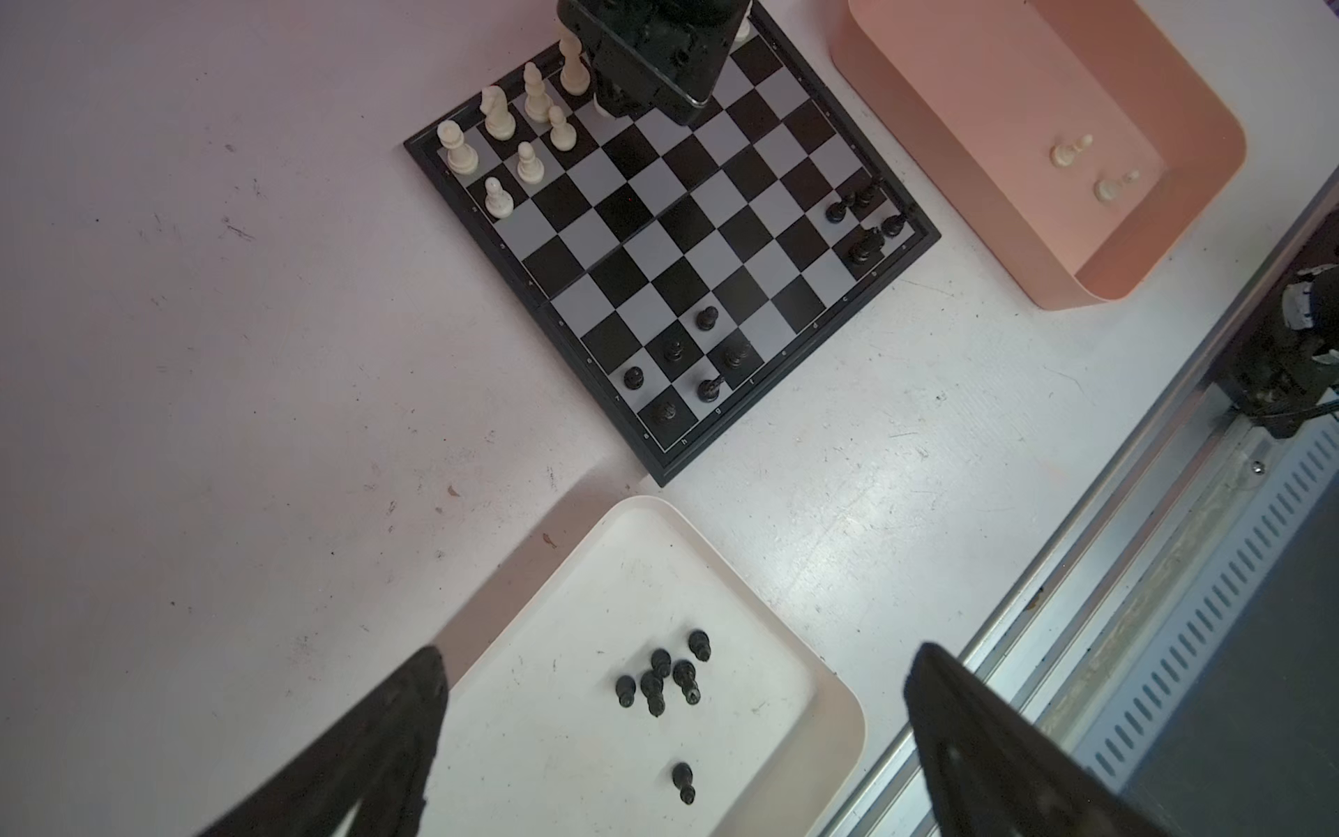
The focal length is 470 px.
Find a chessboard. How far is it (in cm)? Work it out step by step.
Pixel: (676, 257)
Endpoints: (532, 315), (829, 91)
Apparent size = sqrt((829 - 532)^2 + (315 - 91)^2) = 372 px
Physical size ≈ 24.6 cm
Depth = focal length * physical size / apparent size = 470 * 24.6 / 372 = 31.1 cm
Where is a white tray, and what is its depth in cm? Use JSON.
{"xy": [551, 762], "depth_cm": 27.0}
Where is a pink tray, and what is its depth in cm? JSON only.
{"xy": [987, 79], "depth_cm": 36.1}
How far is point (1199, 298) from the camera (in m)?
0.363
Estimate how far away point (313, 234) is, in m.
0.293
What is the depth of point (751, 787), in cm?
28.1
